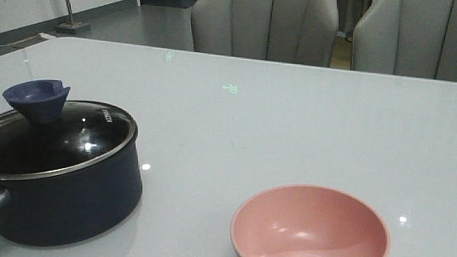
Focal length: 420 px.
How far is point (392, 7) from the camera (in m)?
1.132
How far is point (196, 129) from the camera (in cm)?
65.0
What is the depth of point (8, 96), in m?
0.412
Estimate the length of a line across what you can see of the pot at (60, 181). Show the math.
Real span ≈ 13.0 cm
Opposite edges: (60, 116), (60, 244)
Span in the image = 244 − 116 = 128 px
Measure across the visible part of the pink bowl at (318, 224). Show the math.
Real span ≈ 13.1 cm
Opposite edges: (232, 223), (386, 253)
Span in the image = √((386 − 232)² + (253 − 223)²) = 157 px
